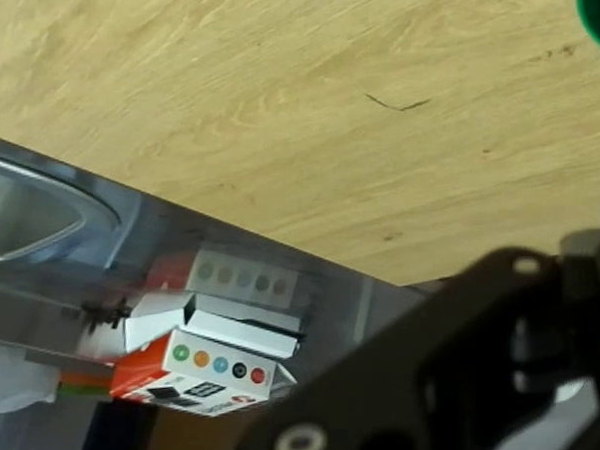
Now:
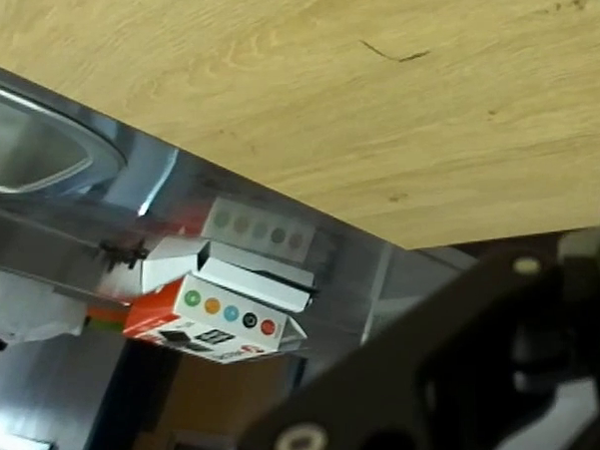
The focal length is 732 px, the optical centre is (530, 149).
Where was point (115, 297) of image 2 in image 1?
[97, 359]
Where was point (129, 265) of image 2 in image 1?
[112, 325]
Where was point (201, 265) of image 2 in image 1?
[187, 319]
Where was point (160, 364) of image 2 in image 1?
[130, 431]
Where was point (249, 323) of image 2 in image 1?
[238, 373]
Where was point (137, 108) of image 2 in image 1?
[139, 169]
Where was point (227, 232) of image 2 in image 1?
[211, 284]
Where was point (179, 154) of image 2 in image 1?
[172, 210]
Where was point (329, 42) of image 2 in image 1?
[335, 97]
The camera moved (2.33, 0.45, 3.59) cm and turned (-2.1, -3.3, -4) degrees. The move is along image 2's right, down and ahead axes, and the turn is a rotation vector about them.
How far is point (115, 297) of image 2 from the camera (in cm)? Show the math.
In image 1: (97, 359)
Lens distortion: small
Without the rotation = (97, 359) rotated by (2.1, 3.3, 4) degrees = (144, 296)
Disparity in x = 144 - 115 = 29 px
Pixels from centre = 144 - 530 = -386 px
Depth = (focal length * move right - pixels from centre * move ahead) / disparity = (732 * 2.33 - (-386) * 3.59) / 29 = (1705.56 - (-1385.74)) / 29 = 3091.3 / 29 = 106.6 cm
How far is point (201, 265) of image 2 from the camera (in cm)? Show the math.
In image 1: (187, 319)
Lens distortion: small
Without the rotation = (187, 319) rotated by (2.1, 3.3, 4) degrees = (230, 265)
Disparity in x = 230 - 201 = 29 px
Pixels from centre = 230 - 530 = -300 px
Depth = (focal length * move right - pixels from centre * move ahead) / disparity = (732 * 2.33 - (-300) * 3.59) / 29 = (1705.56 - (-1077)) / 29 = 2782.56 / 29 = 96.0 cm
